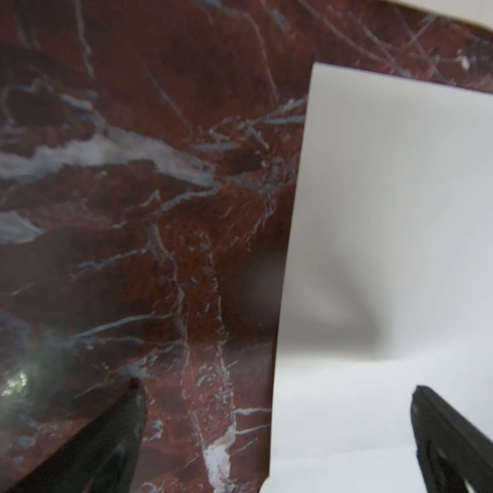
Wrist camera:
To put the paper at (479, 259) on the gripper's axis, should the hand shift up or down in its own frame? up
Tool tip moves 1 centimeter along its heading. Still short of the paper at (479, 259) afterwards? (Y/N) Y
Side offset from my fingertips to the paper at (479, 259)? 7.6 centimeters right
